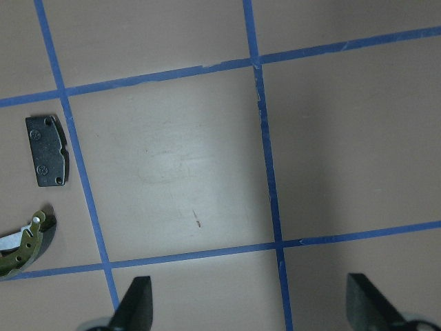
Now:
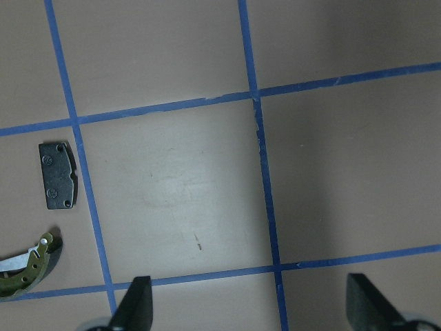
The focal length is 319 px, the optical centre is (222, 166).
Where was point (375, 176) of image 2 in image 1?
[383, 148]
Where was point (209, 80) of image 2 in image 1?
[206, 46]
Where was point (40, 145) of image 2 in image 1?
[27, 119]
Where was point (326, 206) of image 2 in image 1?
[331, 181]
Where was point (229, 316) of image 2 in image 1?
[229, 294]
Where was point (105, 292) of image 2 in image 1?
[103, 271]
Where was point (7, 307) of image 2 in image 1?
[2, 286]
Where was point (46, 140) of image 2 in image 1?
[33, 113]
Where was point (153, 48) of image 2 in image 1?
[144, 11]
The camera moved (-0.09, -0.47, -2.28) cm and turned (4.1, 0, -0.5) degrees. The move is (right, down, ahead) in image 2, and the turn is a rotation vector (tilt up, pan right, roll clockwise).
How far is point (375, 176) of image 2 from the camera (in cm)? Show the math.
Same point in image 1: (383, 148)
Lens distortion: small
Corrected for the turn = (383, 148) rotated by (-4.1, 0, 0.5) degrees = (383, 172)
Disparity in x = 383 − 375 = 8 px, too small to triangulate
Depth by eye ≈ 41.6 cm
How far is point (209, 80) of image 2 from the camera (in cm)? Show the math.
Same point in image 1: (206, 46)
Lens distortion: small
Corrected for the turn = (206, 46) rotated by (-4.1, 0, 0.5) degrees = (207, 71)
Disparity in y = 71 − 80 = -9 px, too small to triangulate
Depth by eye ≈ 40.6 cm
